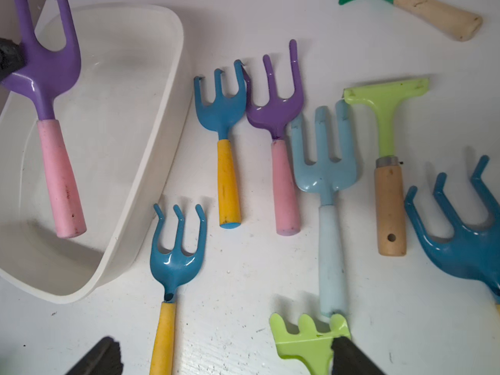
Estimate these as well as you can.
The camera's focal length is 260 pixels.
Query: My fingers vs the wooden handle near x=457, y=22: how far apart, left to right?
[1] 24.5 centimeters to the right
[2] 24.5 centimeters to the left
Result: [1]
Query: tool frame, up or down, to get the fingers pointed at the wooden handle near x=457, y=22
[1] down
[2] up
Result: [2]
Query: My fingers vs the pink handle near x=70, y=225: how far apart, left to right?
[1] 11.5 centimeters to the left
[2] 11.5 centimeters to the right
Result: [1]
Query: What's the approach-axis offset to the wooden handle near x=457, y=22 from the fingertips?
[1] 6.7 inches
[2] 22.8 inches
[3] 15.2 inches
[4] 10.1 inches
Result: [4]
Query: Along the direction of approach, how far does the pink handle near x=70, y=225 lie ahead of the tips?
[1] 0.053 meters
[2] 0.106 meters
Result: [2]
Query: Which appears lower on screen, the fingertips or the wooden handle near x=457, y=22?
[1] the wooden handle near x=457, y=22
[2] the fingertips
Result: [2]
